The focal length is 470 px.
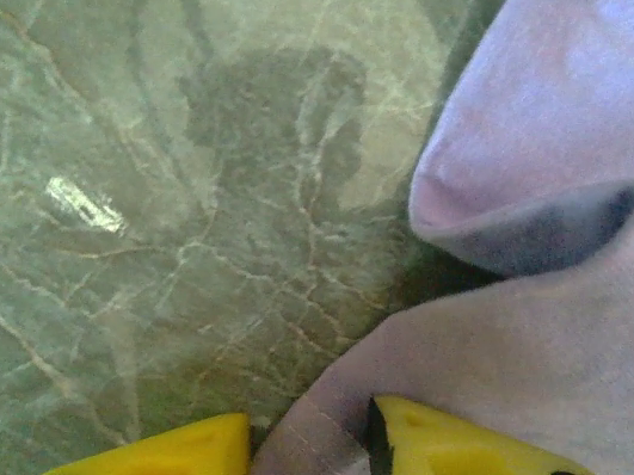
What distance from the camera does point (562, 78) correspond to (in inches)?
3.13

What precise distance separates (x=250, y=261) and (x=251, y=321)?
0.45 inches

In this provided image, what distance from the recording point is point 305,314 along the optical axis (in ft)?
0.283

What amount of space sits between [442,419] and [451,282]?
0.024m

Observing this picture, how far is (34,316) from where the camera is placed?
0.082 m

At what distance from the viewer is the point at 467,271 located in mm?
88

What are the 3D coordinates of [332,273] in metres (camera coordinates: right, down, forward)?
(0.003, 0.007, 0.085)

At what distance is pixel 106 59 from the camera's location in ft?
0.240

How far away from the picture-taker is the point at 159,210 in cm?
7.9

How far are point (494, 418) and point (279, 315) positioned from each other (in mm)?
44

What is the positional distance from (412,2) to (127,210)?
0.189 feet

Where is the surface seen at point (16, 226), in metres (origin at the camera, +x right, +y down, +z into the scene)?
(-0.051, -0.002, 0.078)

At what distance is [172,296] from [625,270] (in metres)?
0.075

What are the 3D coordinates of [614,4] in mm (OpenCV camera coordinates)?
(48, -37, 77)

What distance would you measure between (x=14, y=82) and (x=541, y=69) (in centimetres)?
8.5

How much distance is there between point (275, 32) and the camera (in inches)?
2.94

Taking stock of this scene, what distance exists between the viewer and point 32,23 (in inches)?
2.79

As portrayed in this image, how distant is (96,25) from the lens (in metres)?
0.072
